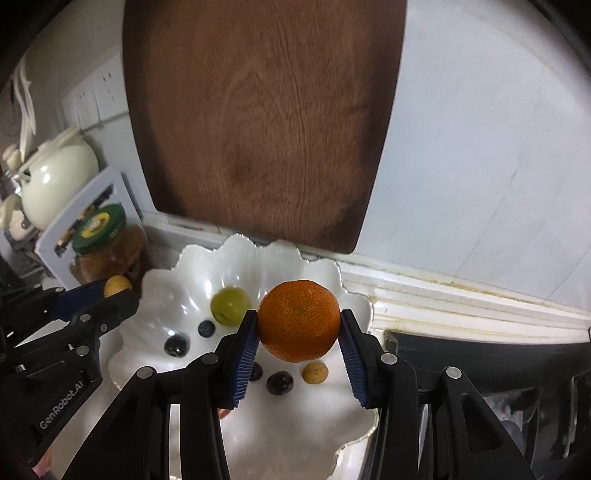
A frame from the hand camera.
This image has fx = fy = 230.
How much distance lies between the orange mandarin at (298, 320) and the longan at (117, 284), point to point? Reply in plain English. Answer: Straight line: 4.8 inches.
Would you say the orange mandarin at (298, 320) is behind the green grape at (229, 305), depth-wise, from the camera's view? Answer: No
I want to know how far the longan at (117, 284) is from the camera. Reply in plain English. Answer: Roughly 4.6 inches.
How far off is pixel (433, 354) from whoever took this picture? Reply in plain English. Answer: Maybe 9.4 inches.
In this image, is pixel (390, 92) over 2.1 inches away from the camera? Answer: Yes
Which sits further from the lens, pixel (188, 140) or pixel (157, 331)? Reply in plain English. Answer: The farther one is pixel (157, 331).
